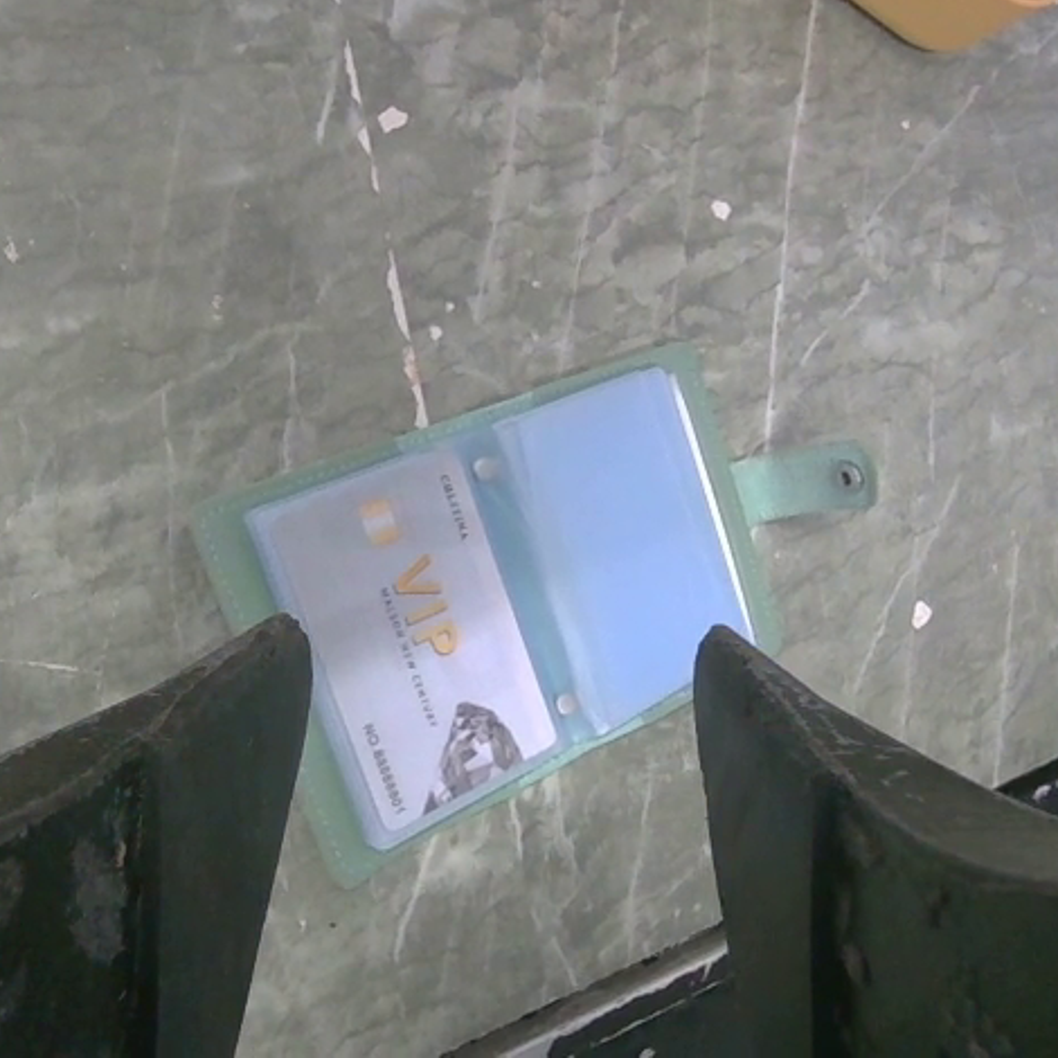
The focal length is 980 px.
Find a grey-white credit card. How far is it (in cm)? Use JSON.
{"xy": [379, 561], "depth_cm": 25.1}
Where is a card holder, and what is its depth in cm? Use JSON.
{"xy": [505, 561], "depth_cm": 26.7}
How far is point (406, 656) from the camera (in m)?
0.252
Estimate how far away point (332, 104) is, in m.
0.263
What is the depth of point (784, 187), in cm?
33.3
